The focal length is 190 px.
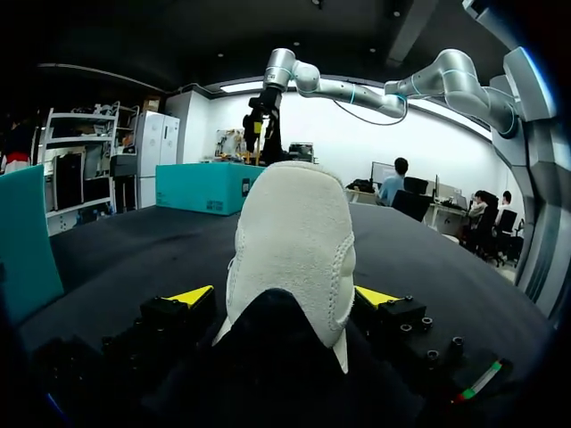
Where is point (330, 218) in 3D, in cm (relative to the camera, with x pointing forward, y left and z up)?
(7.8, -2.0, 0.0)

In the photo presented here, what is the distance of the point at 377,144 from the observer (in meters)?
2.766

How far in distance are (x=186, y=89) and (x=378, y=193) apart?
4018 millimetres

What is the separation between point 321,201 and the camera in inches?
3.08

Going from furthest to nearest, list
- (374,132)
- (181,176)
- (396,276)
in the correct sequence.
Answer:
1. (374,132)
2. (181,176)
3. (396,276)

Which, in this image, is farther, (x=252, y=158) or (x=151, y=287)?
(x=252, y=158)

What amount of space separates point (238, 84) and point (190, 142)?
4.650ft

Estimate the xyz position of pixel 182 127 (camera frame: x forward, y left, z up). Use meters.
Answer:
(2.904, 1.926, 1.721)

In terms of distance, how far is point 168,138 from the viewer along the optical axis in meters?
2.627

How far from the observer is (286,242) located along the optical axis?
0.075 meters

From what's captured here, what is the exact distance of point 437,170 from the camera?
255.3cm

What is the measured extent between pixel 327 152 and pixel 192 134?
2.575 meters

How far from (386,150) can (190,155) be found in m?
3.583

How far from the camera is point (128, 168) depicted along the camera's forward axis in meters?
1.761

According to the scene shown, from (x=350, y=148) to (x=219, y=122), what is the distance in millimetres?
2638

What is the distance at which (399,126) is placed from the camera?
2.604 meters

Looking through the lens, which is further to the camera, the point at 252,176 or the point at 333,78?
the point at 333,78

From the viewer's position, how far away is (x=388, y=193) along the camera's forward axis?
6.767ft

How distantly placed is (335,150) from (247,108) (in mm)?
1900

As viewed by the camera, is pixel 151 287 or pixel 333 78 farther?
pixel 333 78

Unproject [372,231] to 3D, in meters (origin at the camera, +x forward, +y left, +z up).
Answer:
(0.438, -0.223, -0.032)

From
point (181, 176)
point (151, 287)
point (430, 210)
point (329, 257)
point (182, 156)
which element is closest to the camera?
point (329, 257)

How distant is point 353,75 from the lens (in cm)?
227.0
